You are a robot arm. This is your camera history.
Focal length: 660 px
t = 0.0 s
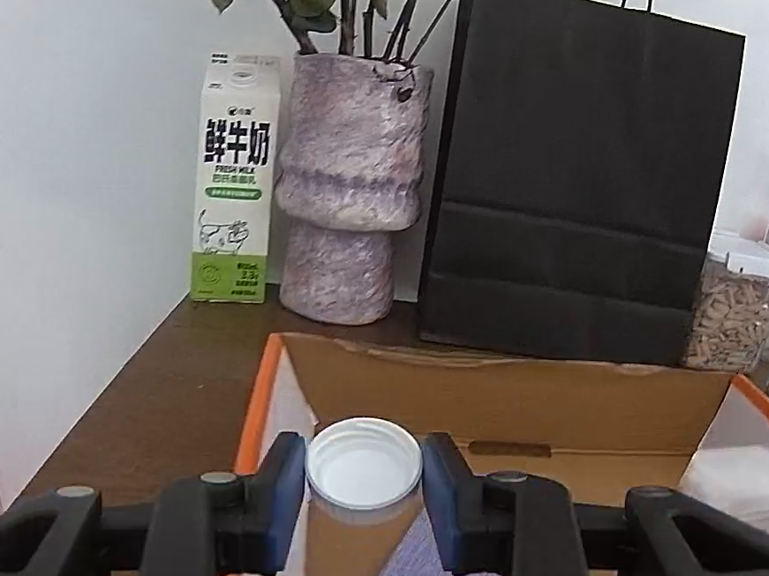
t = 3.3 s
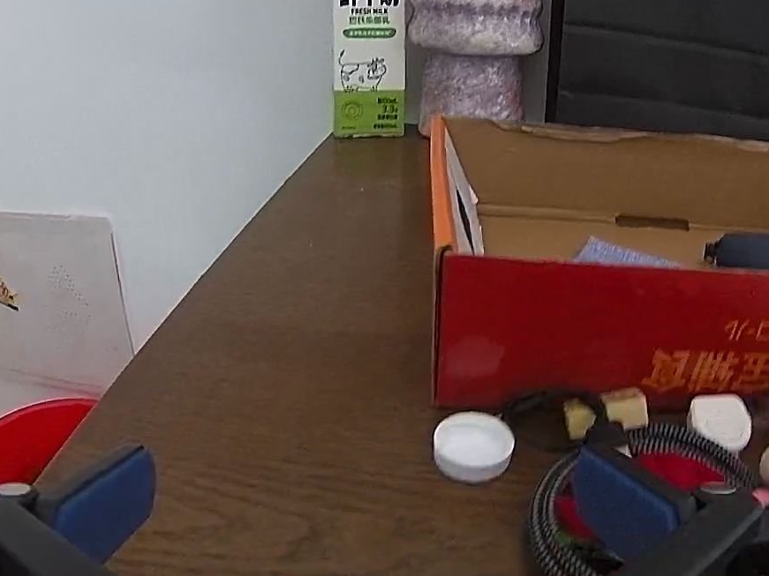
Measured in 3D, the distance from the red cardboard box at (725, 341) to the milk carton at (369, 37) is 19.0 inches.
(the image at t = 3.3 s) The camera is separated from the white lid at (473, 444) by 9.3 inches.
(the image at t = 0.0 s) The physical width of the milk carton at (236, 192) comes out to 2.7 inches.
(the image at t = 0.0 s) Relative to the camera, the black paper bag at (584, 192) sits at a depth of 21.7 inches.
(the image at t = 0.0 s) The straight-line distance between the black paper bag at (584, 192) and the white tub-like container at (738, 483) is 13.0 inches.
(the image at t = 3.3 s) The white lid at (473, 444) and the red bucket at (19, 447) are 37.0 inches apart.
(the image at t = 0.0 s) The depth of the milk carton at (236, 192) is 23.2 inches.
